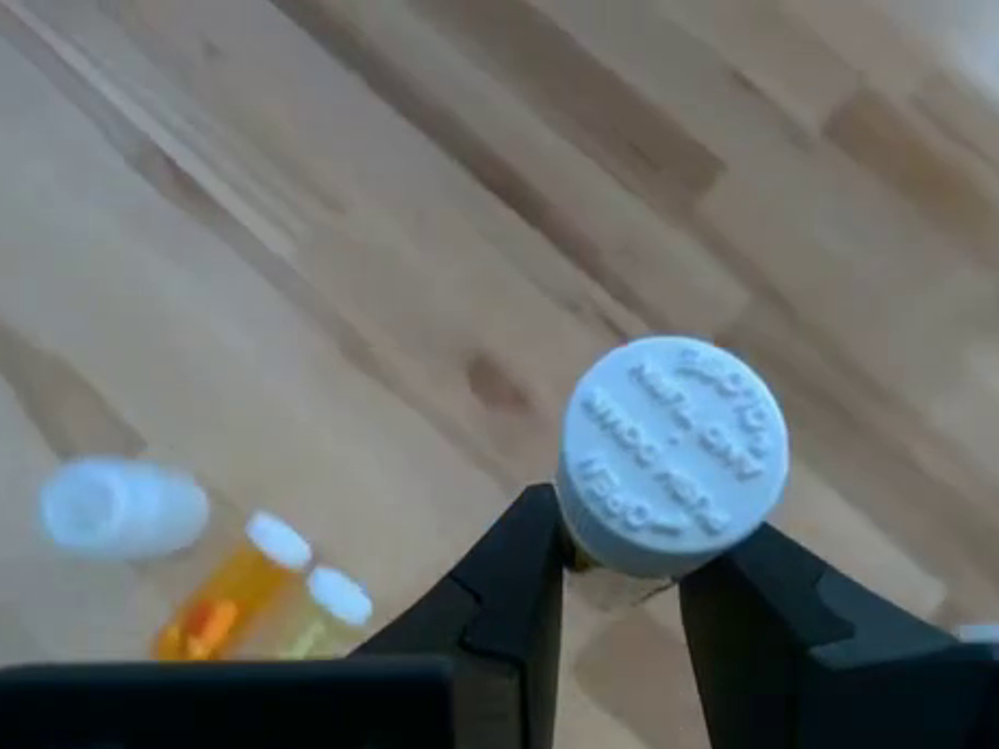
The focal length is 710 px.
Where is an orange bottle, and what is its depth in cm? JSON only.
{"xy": [216, 617], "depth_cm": 27.4}
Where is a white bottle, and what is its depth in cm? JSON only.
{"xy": [122, 509], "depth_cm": 23.1}
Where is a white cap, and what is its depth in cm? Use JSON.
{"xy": [674, 433], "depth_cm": 6.7}
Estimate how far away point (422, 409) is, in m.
0.30
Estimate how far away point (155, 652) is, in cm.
27.8
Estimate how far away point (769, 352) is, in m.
0.31
